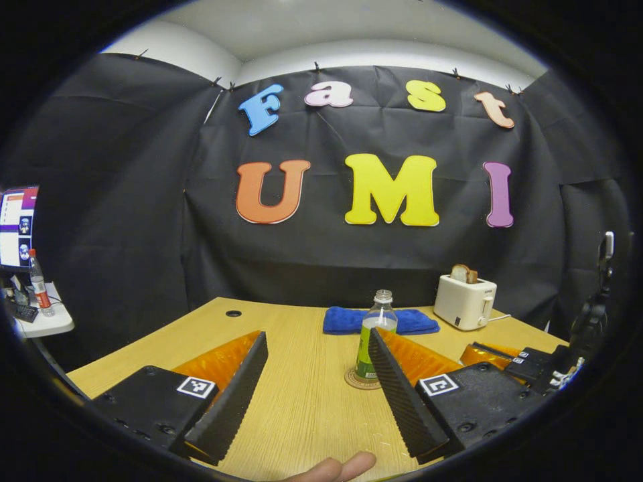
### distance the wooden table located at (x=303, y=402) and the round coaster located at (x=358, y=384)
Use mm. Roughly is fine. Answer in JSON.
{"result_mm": 95}

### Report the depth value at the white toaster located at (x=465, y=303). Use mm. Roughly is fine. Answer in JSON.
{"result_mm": 447}

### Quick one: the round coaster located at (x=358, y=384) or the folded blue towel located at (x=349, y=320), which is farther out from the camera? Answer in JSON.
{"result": "folded blue towel"}

